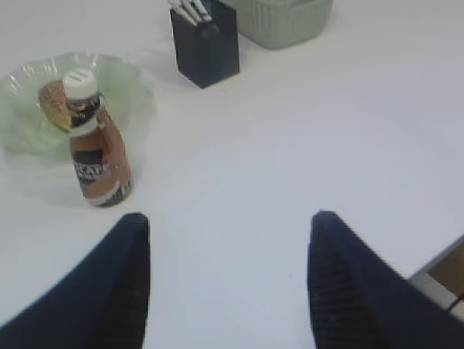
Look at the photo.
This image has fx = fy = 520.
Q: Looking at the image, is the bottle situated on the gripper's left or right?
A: left
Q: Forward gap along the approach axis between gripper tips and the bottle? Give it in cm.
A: 38.7
